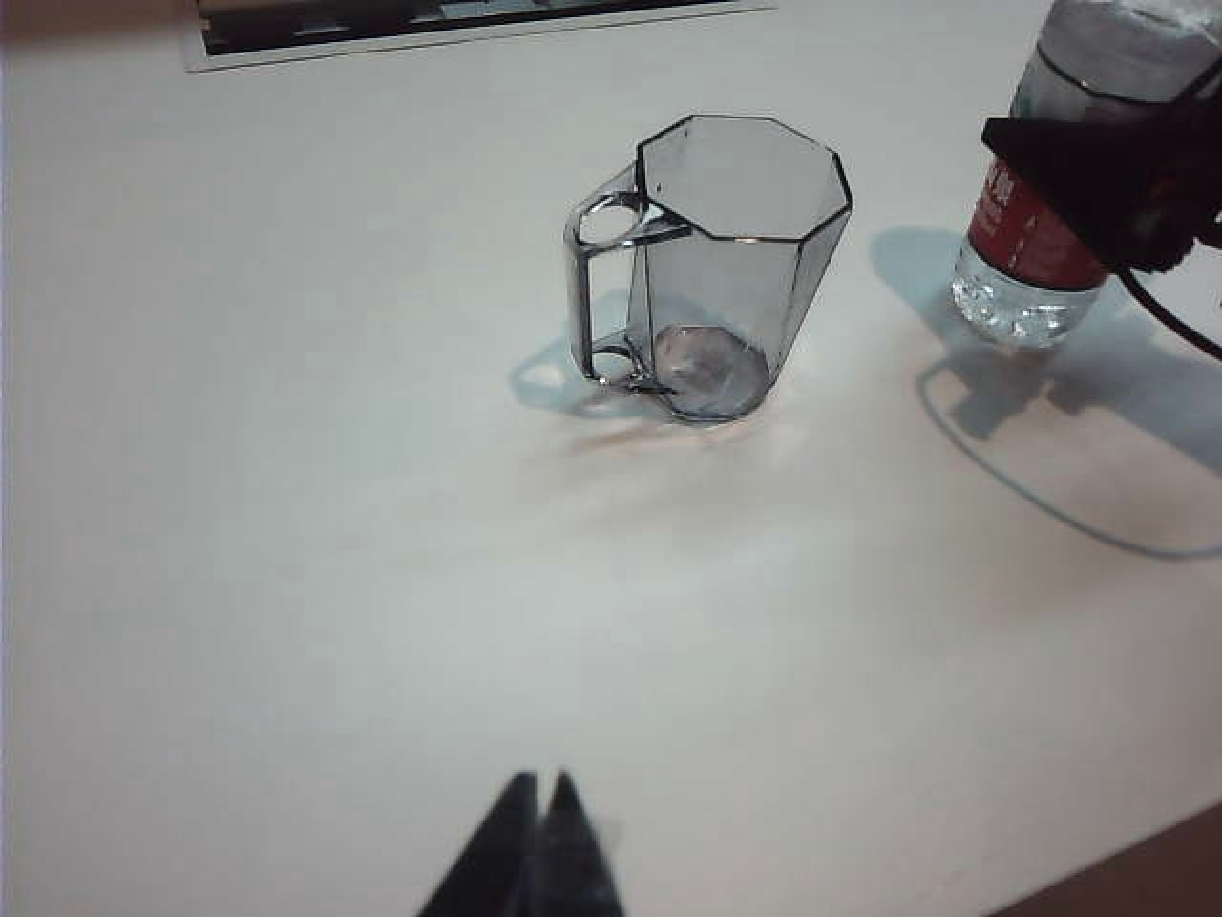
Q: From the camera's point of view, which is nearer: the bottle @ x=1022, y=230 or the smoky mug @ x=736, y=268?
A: The smoky mug
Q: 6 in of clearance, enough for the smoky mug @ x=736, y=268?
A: Yes
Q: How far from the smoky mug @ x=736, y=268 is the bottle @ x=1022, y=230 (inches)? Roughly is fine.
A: 6 in
